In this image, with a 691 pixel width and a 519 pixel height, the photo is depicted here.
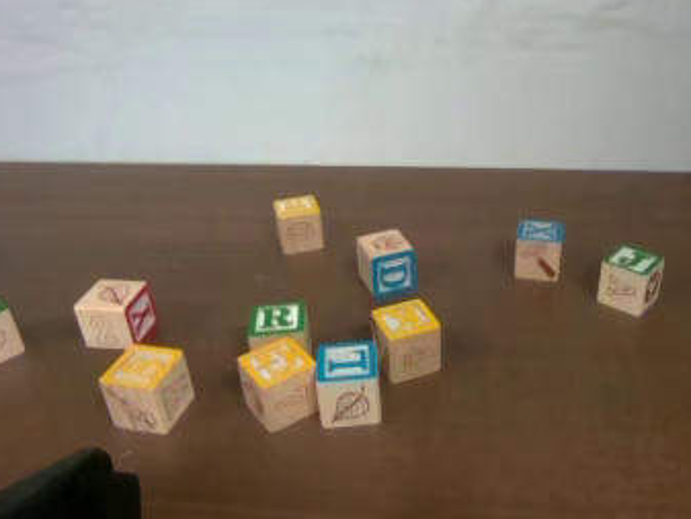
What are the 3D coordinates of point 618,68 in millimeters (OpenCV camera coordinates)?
(244, -171, 562)

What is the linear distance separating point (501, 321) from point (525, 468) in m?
0.121

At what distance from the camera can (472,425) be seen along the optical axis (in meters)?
0.337

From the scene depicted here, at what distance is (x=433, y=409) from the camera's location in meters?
0.351

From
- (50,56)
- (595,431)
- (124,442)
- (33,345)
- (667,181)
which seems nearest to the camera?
(595,431)

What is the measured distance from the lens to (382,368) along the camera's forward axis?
38.0cm

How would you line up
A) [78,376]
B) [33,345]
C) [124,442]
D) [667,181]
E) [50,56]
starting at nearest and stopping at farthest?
[124,442] < [78,376] < [33,345] < [667,181] < [50,56]

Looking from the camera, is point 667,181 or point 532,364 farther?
point 667,181

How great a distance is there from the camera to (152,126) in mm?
669

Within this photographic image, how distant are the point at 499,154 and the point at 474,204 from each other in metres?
0.088

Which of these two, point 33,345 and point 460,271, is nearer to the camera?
point 33,345

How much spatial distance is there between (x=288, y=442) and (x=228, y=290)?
0.517 ft

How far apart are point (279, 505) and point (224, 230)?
28.5cm

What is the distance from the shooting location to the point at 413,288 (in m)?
0.455

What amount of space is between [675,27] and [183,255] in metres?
0.449

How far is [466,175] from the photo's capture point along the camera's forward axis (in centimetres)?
61.5

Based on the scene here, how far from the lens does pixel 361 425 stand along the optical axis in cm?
34.6

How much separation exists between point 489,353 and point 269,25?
37.2cm

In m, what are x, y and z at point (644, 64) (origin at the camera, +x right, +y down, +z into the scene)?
(0.266, -0.173, 0.555)

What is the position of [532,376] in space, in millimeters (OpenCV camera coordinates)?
(106, 66, 366)

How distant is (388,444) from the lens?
1.091ft

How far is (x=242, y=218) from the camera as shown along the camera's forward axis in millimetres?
568

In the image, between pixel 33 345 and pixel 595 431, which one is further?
pixel 33 345
